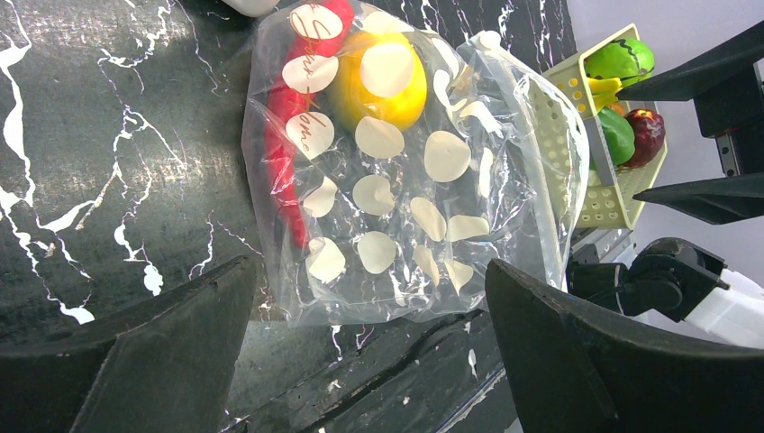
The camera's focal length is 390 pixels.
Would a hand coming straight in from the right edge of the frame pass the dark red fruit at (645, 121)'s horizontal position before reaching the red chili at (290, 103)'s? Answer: yes
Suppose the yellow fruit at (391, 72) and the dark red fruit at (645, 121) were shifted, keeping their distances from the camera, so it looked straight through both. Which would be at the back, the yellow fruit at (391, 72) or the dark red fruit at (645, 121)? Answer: the dark red fruit
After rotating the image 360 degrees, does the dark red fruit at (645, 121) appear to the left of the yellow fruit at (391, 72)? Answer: no
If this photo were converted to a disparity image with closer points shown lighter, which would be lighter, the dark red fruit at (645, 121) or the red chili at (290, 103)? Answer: the red chili
